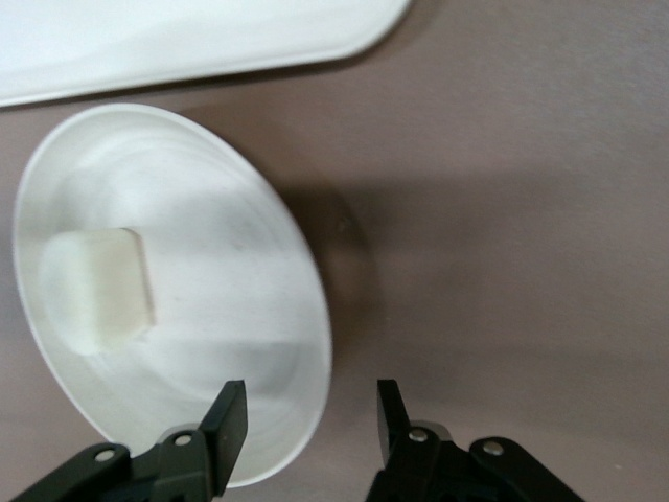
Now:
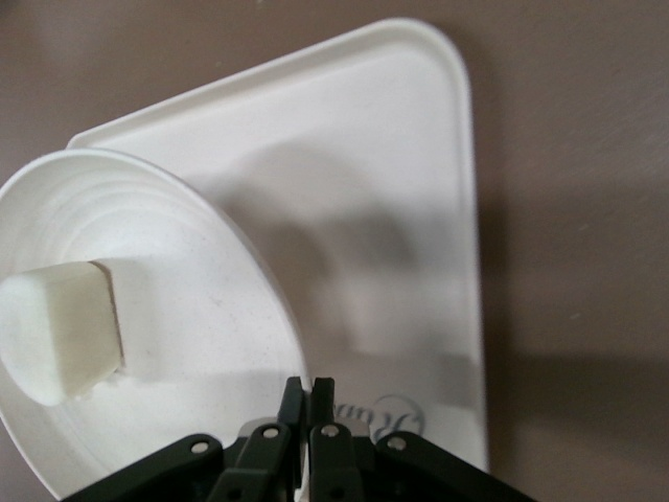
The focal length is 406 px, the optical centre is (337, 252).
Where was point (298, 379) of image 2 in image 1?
on the gripper
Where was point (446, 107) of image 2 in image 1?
out of view
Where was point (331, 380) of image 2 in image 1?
on the gripper
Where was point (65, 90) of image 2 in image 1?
out of view
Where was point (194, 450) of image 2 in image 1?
on the gripper
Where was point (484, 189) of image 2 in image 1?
out of view
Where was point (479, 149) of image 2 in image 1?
out of view
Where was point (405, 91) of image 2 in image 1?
out of view
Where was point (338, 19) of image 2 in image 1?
out of view
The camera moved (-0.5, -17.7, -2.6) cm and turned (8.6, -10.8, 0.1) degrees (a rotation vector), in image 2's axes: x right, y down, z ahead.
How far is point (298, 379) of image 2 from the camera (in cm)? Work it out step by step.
Same point in image 1: it moves with the camera, so can't triangulate
Depth by eye ≈ 15.5 cm
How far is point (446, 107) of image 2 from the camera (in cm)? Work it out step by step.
Same point in image 1: out of view, so can't triangulate
Depth by eye ≈ 16.4 cm
